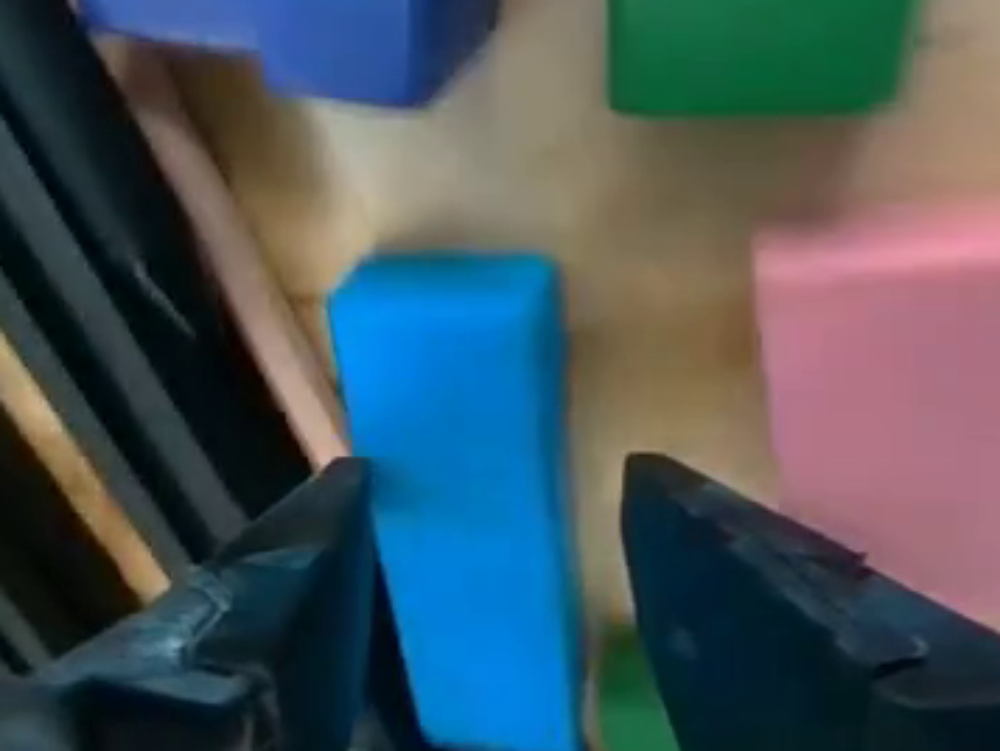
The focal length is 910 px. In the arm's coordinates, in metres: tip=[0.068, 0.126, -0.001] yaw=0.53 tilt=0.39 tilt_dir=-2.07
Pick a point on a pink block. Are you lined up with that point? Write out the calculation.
Pink block: pixel (914, 292)
Going straight down, the gripper lands at: (510, 499)
Offset right in the picture ≈ 0.036 m
Offset up in the picture ≈ 0.034 m
Picture right, in the arm's axes = (cos(yaw), sin(yaw)) = (cos(0.53), sin(0.53)) = (0.863, 0.506)
Picture up, in the arm's axes = (-sin(yaw), cos(yaw)) = (-0.506, 0.863)
Move = offset right × picture right + offset up × picture up = 0.036 × (0.863, 0.506) + 0.034 × (-0.506, 0.863) = (0.014, 0.048) m
Target = tip + move = (0.068, 0.126) + (0.014, 0.048) = (0.082, 0.174) m
Distance to move = √(0.014² + 0.048²) = 0.050 m
Lined up (within 0.02 m)? 0.050 ≥ 0.02, so no
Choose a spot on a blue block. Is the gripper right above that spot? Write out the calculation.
Blue block: pixel (449, 320)
Going straight down, the gripper lands at: (510, 499)
Offset right in the picture ≈ -0.006 m
Offset up in the picture ≈ 0.025 m
Picture right, in the arm's axes = (cos(yaw), sin(yaw)) = (cos(0.53), sin(0.53)) = (0.863, 0.506)
Picture up, in the arm's axes = (-sin(yaw), cos(yaw)) = (-0.506, 0.863)
Move = offset right × picture right + offset up × picture up = -0.006 × (0.863, 0.506) + 0.025 × (-0.506, 0.863) = (-0.018, 0.019) m
Target = tip + move = (0.068, 0.126) + (-0.018, 0.019) = (0.050, 0.145) m
Distance to move = √((-0.018)² + 0.019²) = 0.026 m
Lined up (within 0.02 m)? 0.026 ≥ 0.02, so no
